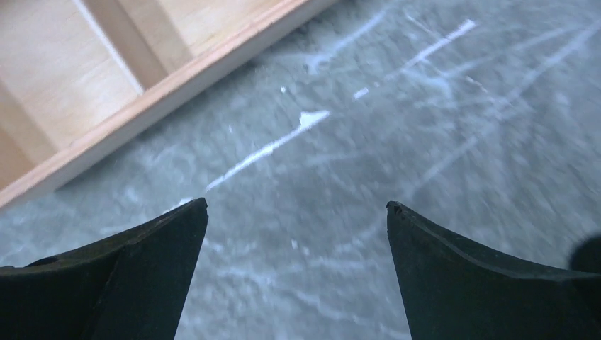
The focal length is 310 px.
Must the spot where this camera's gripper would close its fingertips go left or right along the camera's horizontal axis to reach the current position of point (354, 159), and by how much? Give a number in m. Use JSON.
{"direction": "right", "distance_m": 0.039}

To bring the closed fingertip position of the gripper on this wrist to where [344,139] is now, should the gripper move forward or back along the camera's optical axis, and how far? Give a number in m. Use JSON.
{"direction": "forward", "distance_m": 0.063}

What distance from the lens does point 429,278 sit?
9.6 centimetres

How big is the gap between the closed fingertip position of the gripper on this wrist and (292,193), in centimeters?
7.0

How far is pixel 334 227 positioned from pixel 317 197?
0.087 feet

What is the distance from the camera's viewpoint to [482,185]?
0.224 metres

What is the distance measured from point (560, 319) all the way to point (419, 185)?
17.6 cm

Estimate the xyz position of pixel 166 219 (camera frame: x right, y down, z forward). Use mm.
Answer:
(-51, 19, 113)

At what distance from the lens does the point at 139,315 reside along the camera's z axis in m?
0.091

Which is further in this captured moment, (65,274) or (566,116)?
(566,116)

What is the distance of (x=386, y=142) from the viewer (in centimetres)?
21.4

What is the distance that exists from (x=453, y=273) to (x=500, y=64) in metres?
0.184

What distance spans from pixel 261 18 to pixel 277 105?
65 mm

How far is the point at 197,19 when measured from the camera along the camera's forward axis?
188 mm

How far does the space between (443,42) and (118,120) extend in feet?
0.658

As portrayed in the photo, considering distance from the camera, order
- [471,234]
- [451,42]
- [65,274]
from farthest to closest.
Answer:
[471,234]
[451,42]
[65,274]

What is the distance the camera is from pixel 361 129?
8.33 inches

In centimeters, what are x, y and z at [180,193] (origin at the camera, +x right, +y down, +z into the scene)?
(-8.8, 1.8, 21.5)

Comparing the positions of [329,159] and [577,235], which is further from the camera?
[577,235]

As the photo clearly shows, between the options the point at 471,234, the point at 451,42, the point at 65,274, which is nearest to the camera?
the point at 65,274

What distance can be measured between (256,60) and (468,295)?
0.576ft

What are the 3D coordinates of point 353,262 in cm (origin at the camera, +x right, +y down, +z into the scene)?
(3.6, 7.1, 23.3)

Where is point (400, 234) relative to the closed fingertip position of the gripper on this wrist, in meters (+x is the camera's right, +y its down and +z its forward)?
(0.044, 0.008, -0.023)

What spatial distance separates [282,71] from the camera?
201mm

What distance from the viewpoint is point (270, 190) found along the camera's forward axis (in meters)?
0.218

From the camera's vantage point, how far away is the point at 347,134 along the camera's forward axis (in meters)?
0.212

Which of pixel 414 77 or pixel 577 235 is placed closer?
pixel 414 77
